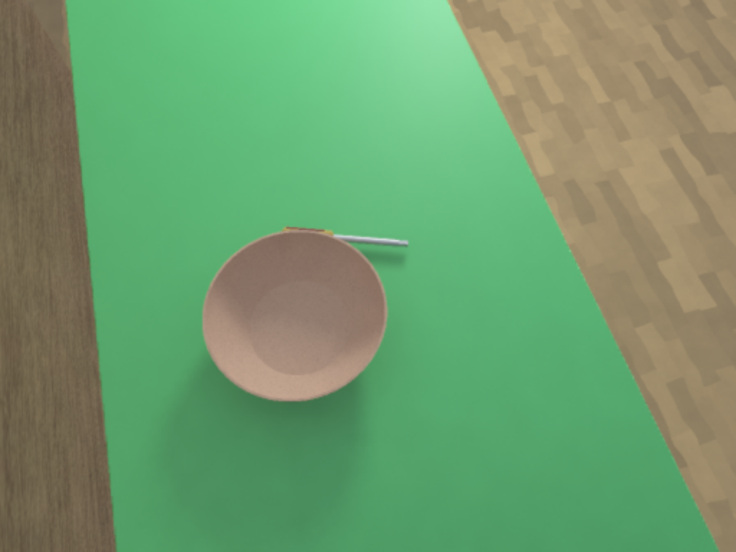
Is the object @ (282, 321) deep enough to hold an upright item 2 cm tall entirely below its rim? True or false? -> true
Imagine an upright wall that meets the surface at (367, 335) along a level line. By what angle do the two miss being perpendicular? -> 49 degrees
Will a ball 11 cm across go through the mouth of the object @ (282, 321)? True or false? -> true
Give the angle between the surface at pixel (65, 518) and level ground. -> 90 degrees
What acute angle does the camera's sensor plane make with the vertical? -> 64 degrees
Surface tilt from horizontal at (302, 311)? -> 0 degrees
